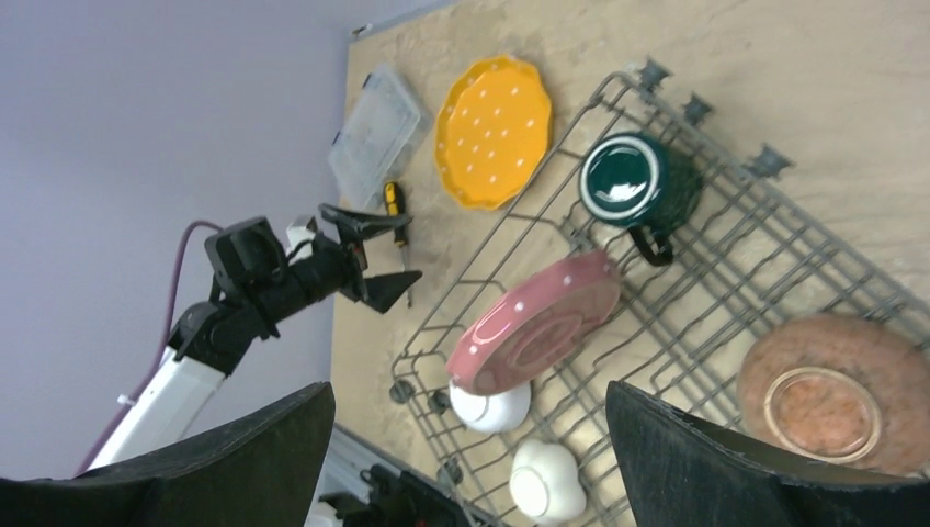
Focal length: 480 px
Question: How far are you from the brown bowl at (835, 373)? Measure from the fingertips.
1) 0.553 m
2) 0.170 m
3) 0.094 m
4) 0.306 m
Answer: 4) 0.306 m

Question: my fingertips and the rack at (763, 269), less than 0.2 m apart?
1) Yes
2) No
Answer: 2) No

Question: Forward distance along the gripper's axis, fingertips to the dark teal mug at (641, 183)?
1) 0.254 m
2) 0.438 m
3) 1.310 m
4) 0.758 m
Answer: 1) 0.254 m

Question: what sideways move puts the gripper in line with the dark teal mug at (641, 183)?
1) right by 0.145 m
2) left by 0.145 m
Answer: 1) right by 0.145 m

